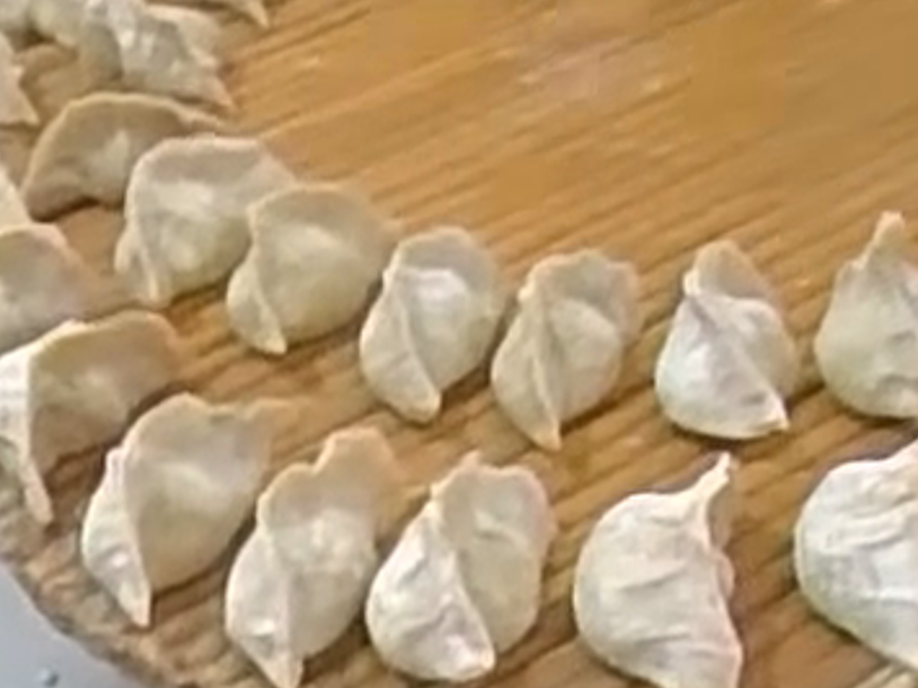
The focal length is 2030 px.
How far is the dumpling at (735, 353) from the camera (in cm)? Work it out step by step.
Opposite edges: (725, 238), (725, 441)
Real size ≈ 4.8 cm
Size in pixels = 441 − 238 = 203 px
Distance from the camera = focal length × real size / size in pixels = 2030 × 4.8 / 203 = 48.0 cm
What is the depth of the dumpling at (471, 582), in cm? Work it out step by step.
Opposite edges: (531, 469), (404, 675)
Real size ≈ 5.2 cm
Size in pixels = √((531 − 404)² + (675 − 469)²) = 242 px
Distance from the camera = focal length × real size / size in pixels = 2030 × 5.2 / 242 = 43.6 cm
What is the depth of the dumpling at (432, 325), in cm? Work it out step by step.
Opposite edges: (467, 232), (396, 413)
Real size ≈ 4.8 cm
Size in pixels = √((467 − 396)² + (413 − 232)²) = 194 px
Distance from the camera = focal length × real size / size in pixels = 2030 × 4.8 / 194 = 50.2 cm
